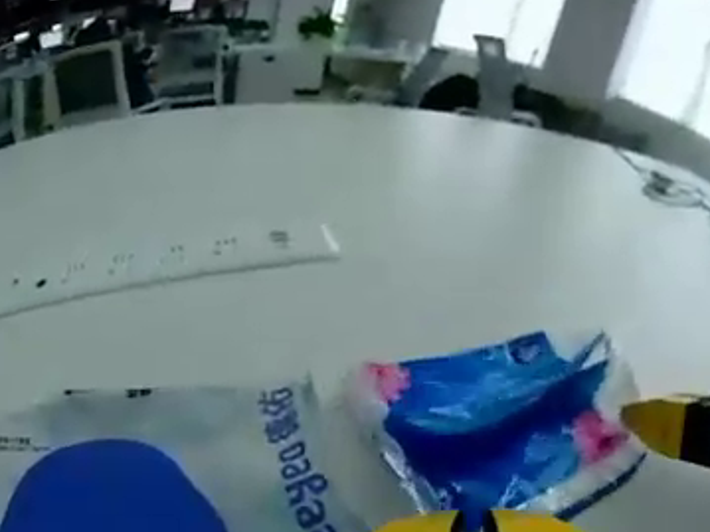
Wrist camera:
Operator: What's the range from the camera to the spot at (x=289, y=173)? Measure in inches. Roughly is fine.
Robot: Roughly 18 inches from the viewpoint.
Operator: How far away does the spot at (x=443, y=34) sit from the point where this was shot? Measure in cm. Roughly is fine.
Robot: 374 centimeters from the camera.
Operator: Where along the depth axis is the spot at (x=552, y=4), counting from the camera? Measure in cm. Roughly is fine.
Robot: 246 centimeters or so.
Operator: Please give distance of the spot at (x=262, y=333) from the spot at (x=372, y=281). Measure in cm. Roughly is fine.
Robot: 9 centimeters
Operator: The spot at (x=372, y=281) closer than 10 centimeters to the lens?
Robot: no
